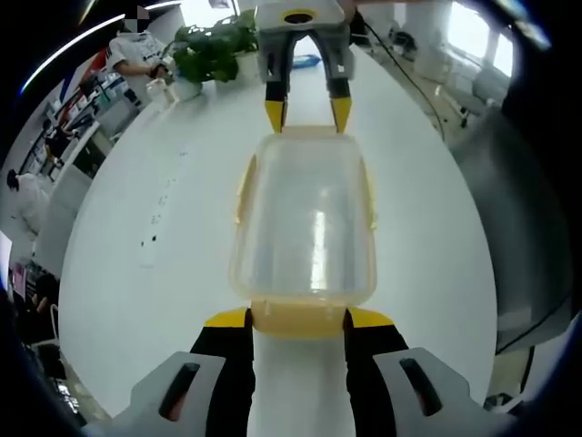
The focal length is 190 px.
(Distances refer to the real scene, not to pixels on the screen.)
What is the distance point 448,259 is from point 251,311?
267mm

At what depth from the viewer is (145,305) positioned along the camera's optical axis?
0.704 feet

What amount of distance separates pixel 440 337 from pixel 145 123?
1.06m

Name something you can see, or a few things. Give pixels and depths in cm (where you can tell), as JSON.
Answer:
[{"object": "potted green plant", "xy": [211, 50]}, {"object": "round white table", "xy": [135, 228], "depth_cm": 28.8}, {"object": "clear rectangular plastic food container", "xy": [306, 218]}]

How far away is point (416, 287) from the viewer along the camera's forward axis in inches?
7.90

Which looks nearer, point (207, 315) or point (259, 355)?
point (259, 355)

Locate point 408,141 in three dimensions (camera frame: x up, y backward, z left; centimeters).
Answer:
(15.6, -32.2, -22.8)

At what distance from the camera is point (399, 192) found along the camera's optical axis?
0.879 feet

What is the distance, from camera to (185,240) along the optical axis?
26.3cm

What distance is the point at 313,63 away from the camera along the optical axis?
0.55 m

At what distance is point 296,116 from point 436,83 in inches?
149.39

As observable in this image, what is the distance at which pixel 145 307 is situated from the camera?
213 millimetres

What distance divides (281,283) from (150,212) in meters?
0.30

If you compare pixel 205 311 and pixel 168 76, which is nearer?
pixel 205 311

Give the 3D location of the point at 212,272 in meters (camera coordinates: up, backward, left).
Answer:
(-0.073, -0.236, 0.114)

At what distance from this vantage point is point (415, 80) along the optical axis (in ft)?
6.86

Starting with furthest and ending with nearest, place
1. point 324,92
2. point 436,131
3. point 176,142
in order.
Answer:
1. point 324,92
2. point 176,142
3. point 436,131

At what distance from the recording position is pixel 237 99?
46.4cm
